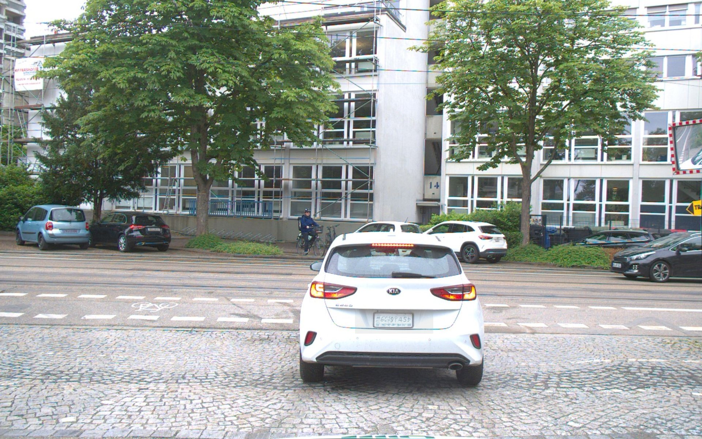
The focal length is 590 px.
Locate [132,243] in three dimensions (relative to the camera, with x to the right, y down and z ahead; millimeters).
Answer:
(-8151, 969, 21491)

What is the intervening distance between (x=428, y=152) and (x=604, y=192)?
11719 millimetres

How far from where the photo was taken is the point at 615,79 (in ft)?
72.5

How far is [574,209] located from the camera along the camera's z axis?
3560cm

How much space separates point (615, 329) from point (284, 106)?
61.6ft

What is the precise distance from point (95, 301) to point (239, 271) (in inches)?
224

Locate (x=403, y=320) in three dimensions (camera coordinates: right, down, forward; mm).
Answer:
(415, 892, 5291)

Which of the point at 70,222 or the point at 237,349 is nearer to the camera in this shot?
the point at 237,349

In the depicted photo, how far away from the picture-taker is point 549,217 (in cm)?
3620

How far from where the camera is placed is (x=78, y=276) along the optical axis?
1364 cm

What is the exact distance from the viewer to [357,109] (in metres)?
36.1

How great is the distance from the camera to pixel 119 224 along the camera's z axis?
2203 centimetres

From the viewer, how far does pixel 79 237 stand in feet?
72.1

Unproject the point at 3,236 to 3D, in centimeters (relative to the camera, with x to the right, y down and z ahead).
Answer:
(-1626, 91, 2714)

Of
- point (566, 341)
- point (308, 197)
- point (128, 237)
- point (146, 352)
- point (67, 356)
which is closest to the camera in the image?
point (67, 356)

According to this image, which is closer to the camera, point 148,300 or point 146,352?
point 146,352

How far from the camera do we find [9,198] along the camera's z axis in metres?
27.9

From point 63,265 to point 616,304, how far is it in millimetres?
14064

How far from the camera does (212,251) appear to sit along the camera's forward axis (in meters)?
22.4

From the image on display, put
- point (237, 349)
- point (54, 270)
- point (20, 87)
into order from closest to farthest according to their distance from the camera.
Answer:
point (237, 349)
point (54, 270)
point (20, 87)

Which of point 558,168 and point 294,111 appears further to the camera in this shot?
point 558,168

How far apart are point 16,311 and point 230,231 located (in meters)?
23.0

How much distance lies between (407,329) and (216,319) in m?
5.12
